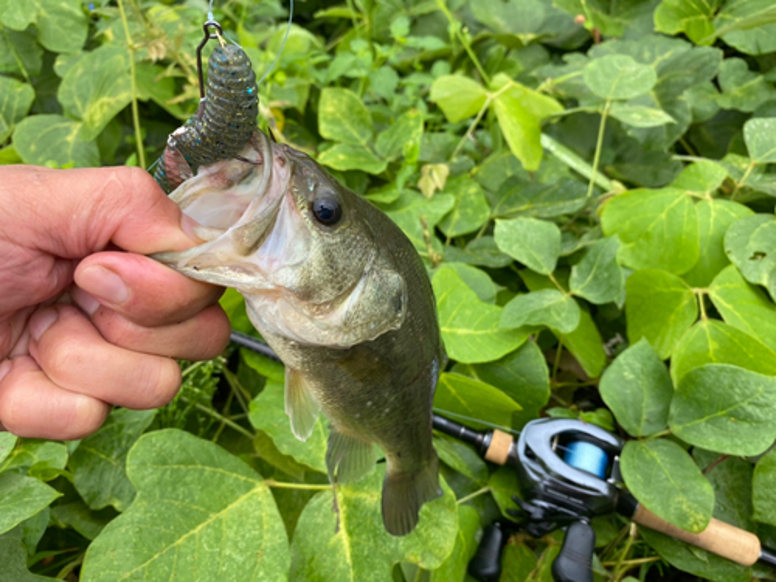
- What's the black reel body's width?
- 7.8 cm
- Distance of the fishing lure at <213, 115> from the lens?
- 31.1 cm
